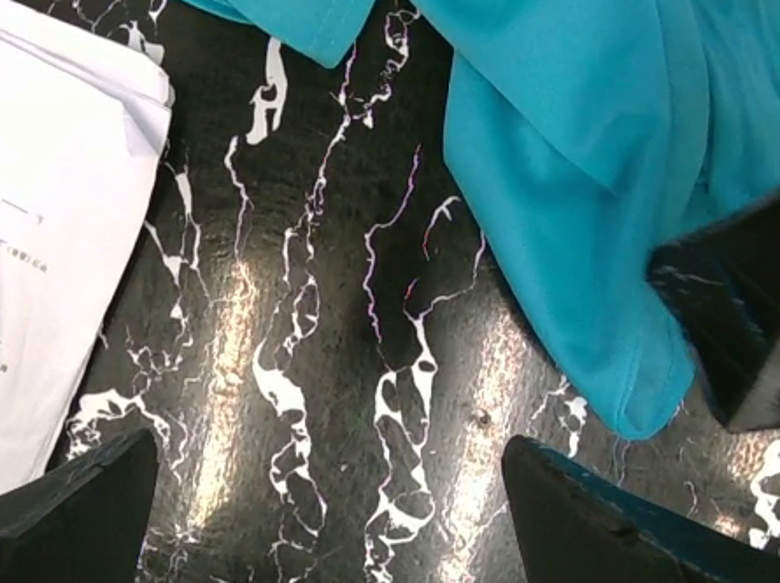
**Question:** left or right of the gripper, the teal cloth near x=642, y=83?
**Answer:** Right, as far as I can tell.

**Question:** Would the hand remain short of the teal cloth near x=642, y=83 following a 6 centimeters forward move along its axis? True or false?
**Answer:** true

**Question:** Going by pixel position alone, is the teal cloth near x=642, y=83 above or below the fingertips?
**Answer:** The teal cloth near x=642, y=83 appears above the fingertips in the shot.

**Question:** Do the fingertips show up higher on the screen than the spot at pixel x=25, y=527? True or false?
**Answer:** True.

